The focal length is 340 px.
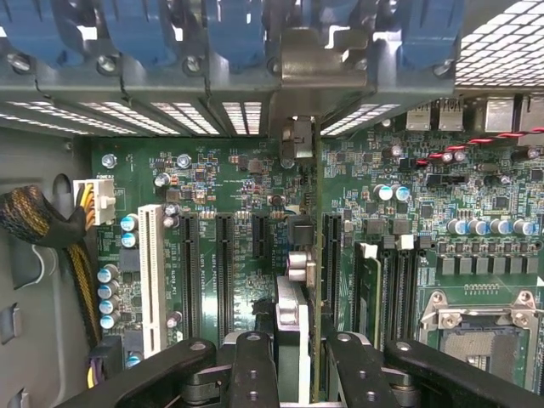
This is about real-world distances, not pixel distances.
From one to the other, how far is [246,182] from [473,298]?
0.509ft

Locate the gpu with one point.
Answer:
[293, 310]

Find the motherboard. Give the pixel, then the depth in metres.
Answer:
(230,178), 0.190 metres

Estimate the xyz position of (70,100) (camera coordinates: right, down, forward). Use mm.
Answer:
(-54, -29, 89)

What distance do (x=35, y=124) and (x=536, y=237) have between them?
0.266 m

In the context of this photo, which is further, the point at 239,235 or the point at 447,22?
the point at 239,235

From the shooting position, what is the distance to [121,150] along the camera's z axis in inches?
7.30

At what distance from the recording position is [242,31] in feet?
0.224

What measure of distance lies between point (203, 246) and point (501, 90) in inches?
6.73

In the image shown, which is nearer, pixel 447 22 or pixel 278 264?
pixel 447 22

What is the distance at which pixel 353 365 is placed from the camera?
9.0 centimetres

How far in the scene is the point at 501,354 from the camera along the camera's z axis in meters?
0.206

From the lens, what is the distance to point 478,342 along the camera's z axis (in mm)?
204

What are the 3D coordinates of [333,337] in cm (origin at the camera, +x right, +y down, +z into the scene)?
(2.1, 4.3, 11.0)

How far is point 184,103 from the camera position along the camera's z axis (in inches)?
3.77

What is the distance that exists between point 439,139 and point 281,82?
0.482 feet

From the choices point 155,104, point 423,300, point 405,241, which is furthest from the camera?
point 423,300

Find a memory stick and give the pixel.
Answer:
(370, 290)

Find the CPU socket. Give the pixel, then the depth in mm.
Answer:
[480,341], 204 mm

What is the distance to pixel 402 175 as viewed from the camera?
0.635ft

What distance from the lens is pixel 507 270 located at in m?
0.196
